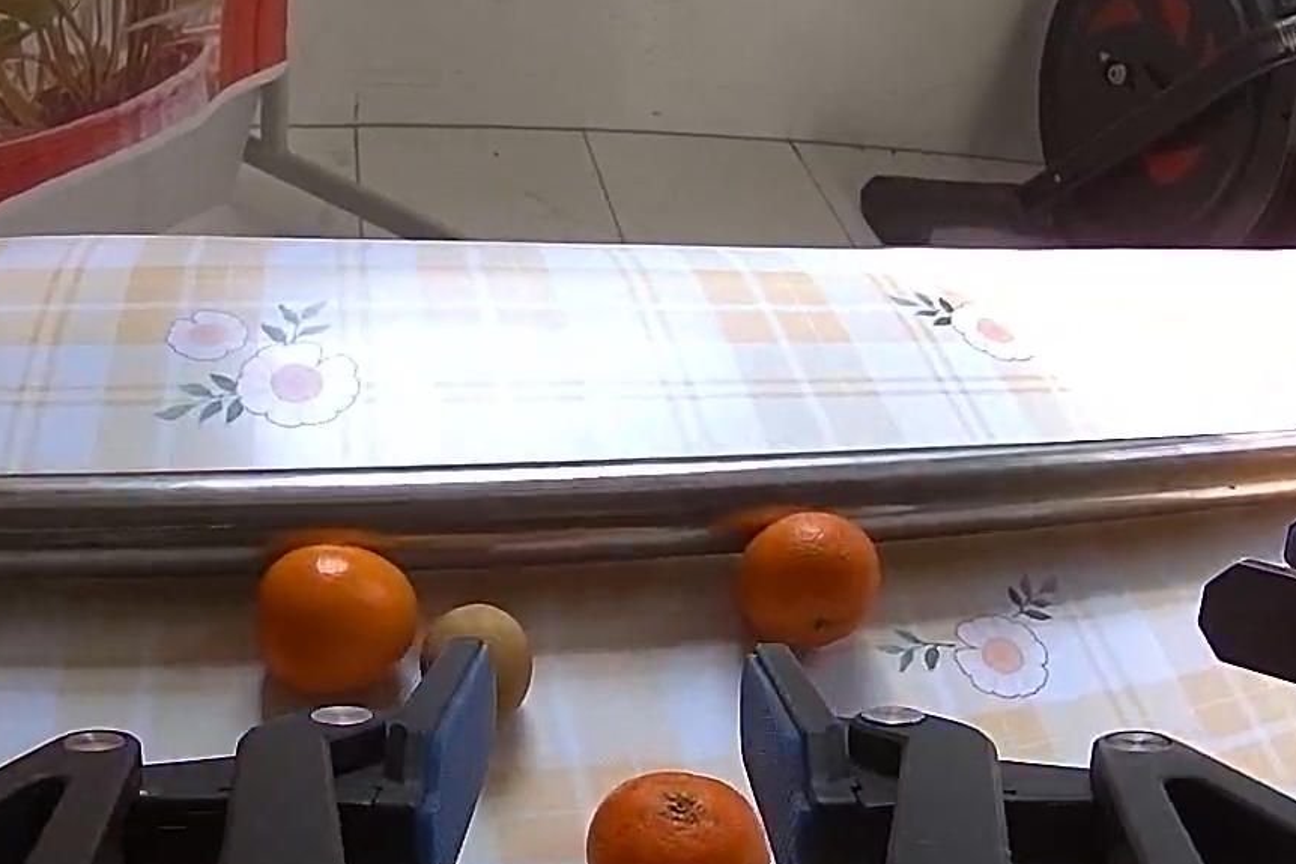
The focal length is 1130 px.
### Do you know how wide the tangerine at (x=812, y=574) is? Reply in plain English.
It measures about 4 centimetres.

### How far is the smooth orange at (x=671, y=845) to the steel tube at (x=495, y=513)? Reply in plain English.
Approximately 10 centimetres.

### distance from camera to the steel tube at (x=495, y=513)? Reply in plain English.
Somewhere near 29 centimetres.

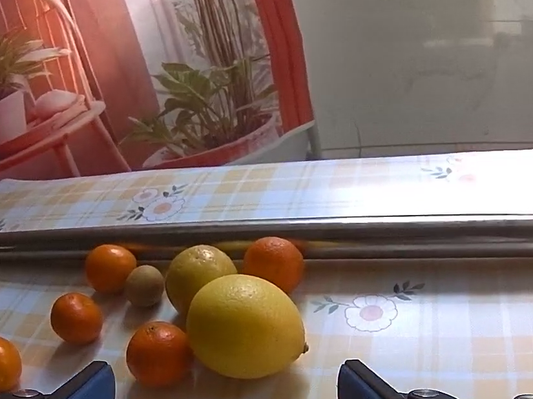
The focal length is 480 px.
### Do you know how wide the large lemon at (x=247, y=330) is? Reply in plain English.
It measures about 6 centimetres.

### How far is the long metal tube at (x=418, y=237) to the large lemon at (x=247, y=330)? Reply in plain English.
Approximately 13 centimetres.

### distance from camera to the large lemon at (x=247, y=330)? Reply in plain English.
Somewhere near 23 centimetres.

